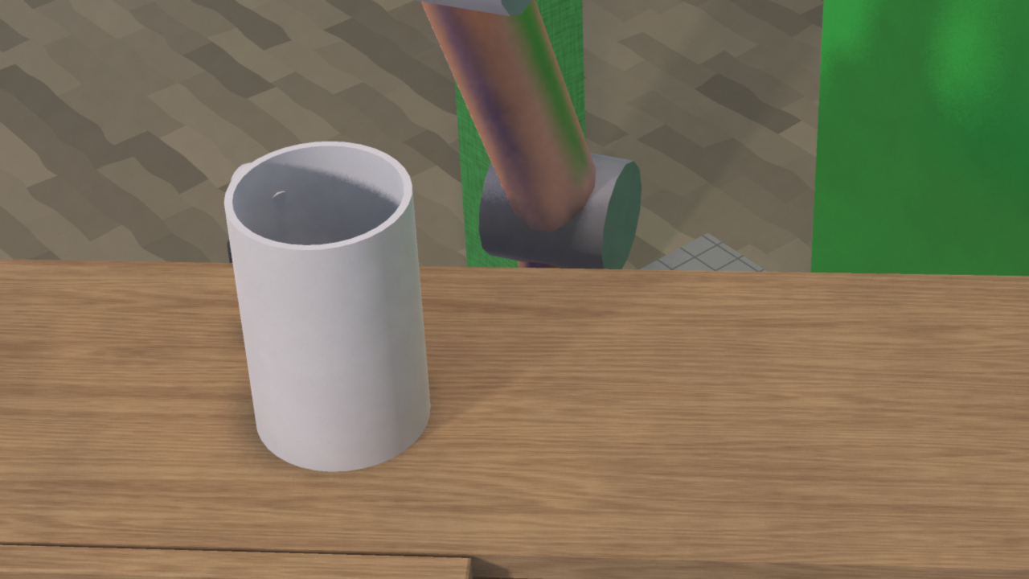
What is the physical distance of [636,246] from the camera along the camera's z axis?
2.729 m

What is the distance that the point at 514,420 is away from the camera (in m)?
0.907

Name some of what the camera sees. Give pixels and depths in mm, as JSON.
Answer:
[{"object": "mug", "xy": [330, 303], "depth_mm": 837}]

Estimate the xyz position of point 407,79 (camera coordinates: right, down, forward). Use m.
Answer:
(-0.142, -0.280, 3.046)

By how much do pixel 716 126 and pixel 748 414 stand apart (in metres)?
2.045

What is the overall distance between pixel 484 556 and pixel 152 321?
0.671 ft

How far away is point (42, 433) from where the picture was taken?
912 millimetres

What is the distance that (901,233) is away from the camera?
139.7 centimetres

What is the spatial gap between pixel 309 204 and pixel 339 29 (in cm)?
229.4

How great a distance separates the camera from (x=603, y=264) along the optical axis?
1118mm

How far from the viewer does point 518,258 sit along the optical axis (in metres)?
1.144

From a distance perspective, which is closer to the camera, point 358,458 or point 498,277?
point 358,458

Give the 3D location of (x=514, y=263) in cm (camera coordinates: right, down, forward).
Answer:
(0.0, -2.8, 246.7)

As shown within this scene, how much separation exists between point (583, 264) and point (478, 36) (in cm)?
19.4

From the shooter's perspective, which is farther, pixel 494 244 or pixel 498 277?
pixel 494 244

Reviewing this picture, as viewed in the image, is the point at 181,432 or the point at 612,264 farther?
the point at 612,264

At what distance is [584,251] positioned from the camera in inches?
43.90

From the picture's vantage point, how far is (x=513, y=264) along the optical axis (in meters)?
2.469
